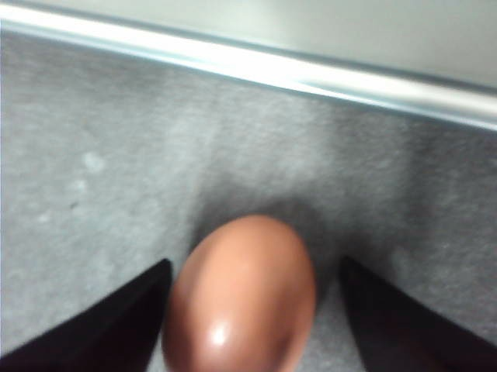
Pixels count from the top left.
Input: Euclidean distance, fingertips → the egg (mm)?
Output: About 34 millimetres.
